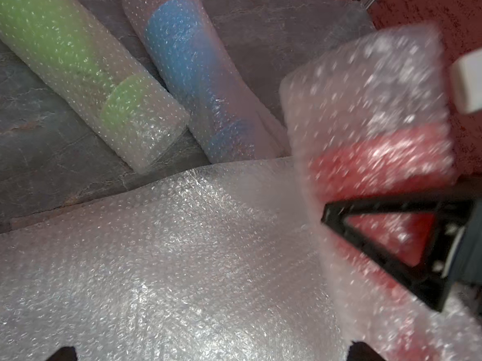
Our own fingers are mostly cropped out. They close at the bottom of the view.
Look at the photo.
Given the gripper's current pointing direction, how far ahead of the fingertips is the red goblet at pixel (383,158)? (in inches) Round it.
approximately 4 inches
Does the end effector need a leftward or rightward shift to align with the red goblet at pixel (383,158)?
right
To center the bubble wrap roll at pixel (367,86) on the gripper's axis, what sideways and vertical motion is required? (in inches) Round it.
right: 4 inches; up: 3 inches
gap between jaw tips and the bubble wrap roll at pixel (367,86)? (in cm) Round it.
approximately 18 centimeters
